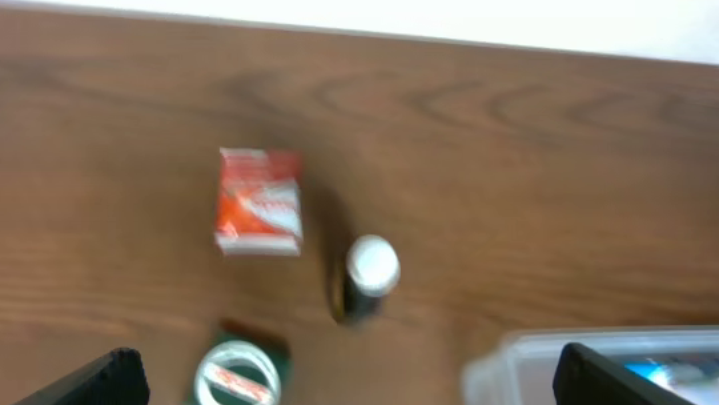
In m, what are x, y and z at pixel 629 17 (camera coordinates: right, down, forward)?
(0.314, -0.215, 0.520)

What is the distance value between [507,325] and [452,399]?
87 mm

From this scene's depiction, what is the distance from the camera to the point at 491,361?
377 millimetres

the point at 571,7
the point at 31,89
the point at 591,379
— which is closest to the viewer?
the point at 591,379

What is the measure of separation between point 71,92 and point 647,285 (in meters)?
0.610

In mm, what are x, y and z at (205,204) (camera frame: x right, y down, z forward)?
(-142, 2, 392)

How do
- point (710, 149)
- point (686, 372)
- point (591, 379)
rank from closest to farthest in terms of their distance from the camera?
1. point (591, 379)
2. point (686, 372)
3. point (710, 149)

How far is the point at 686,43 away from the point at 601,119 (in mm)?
160

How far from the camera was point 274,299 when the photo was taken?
366 mm

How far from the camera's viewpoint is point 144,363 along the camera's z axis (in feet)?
1.063

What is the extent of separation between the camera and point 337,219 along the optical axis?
0.411 metres

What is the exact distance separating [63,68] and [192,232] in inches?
8.94

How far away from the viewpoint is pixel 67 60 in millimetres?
430

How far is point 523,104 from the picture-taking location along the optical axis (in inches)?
20.57

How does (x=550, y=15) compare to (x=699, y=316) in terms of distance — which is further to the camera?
(x=550, y=15)

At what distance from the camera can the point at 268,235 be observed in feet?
1.167

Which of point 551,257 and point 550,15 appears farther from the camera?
point 550,15

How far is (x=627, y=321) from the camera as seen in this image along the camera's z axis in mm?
423

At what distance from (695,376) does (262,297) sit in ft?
1.203

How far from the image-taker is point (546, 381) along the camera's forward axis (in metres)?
0.381

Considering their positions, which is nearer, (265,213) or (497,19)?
(265,213)

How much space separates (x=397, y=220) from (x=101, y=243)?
26.5cm

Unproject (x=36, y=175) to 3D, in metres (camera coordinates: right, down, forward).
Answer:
(-0.289, -0.025, 0.372)
